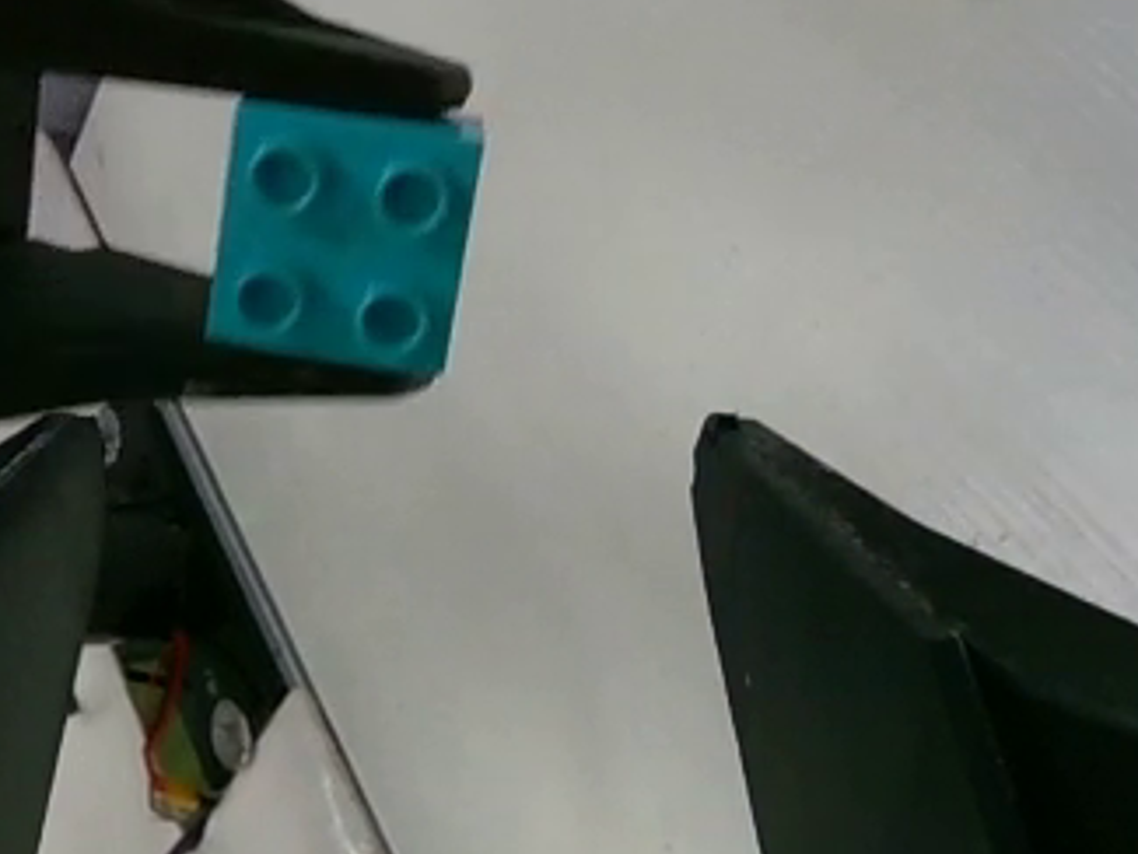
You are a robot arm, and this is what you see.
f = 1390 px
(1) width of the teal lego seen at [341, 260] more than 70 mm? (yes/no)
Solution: No.
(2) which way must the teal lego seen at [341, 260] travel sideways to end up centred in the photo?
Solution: Right.
